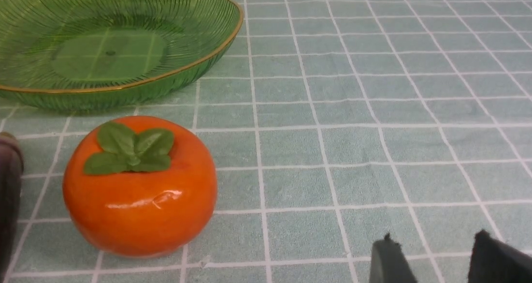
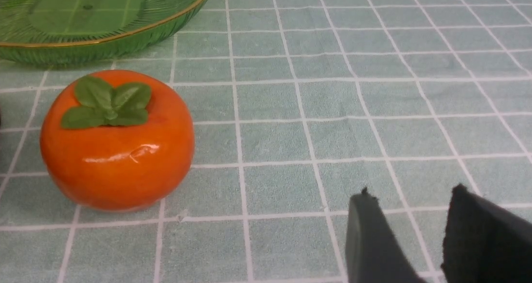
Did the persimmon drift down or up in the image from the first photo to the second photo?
up
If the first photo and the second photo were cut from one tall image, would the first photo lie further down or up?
up
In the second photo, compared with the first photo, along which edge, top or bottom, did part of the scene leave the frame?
top
